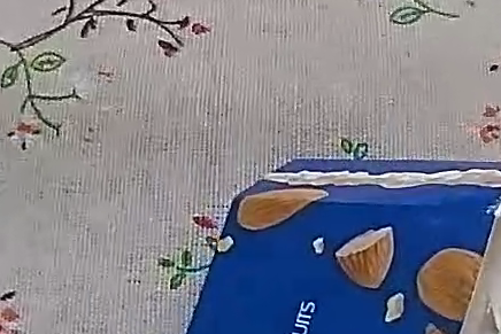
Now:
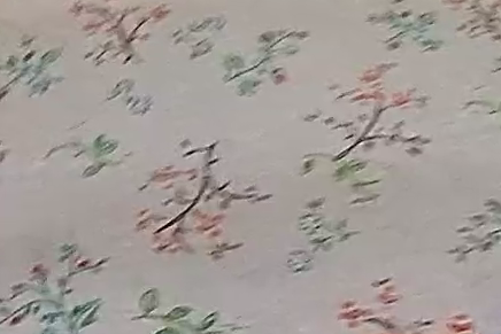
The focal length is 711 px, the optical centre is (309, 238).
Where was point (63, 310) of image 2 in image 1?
hidden
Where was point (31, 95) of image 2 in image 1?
out of view
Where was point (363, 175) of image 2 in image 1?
out of view
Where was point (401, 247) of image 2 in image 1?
out of view
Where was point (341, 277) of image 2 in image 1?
out of view
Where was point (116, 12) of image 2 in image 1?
out of view
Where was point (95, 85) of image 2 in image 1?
out of view
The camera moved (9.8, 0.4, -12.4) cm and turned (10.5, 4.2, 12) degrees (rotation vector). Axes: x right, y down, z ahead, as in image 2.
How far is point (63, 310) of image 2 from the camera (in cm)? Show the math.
Same point in image 1: hidden, so can't triangulate
Depth by eye ≈ 27.3 cm
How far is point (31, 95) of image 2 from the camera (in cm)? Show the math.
Same point in image 1: out of view, so can't triangulate
Depth by eye ≈ 32.3 cm
